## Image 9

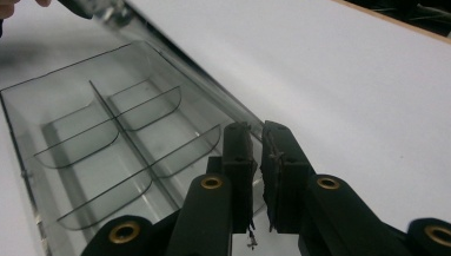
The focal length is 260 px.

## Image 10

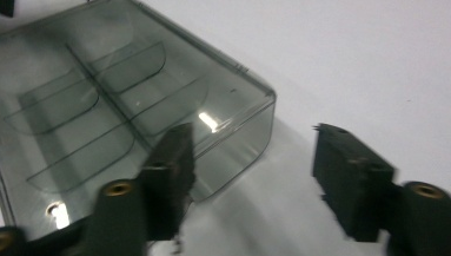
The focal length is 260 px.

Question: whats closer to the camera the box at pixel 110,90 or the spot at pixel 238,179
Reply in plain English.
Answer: Between the spot at pixel 238,179 and the box at pixel 110,90, the nearer to the camera turns out to be the spot at pixel 238,179.

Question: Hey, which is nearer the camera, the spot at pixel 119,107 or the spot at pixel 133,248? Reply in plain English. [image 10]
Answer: Of the spot at pixel 133,248 and the spot at pixel 119,107, the one nearer the lens is the spot at pixel 133,248.

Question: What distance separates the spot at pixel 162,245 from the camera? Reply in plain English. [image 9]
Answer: The estimated depth of the spot at pixel 162,245 from the camera is 6.4 centimeters.

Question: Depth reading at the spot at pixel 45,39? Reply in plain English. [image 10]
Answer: The scene depth at the spot at pixel 45,39 is 20.8 centimeters.

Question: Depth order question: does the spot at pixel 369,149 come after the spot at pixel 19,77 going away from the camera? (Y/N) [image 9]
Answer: N

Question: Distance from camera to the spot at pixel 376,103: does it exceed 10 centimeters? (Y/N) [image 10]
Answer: Y

